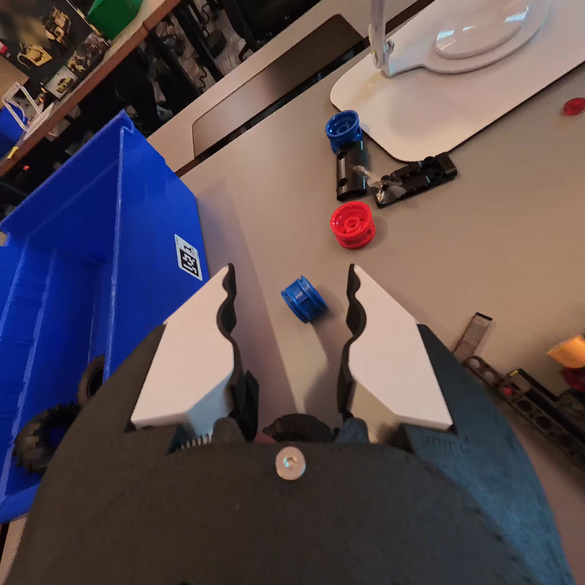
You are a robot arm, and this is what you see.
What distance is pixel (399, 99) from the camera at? It's about 223 mm away.
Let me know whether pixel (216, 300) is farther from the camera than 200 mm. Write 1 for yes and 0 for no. 0
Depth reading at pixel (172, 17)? Roughly 3101 mm.
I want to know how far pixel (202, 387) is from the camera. Maybe 68 mm.
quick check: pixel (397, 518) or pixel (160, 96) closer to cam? The nearer one is pixel (397, 518).
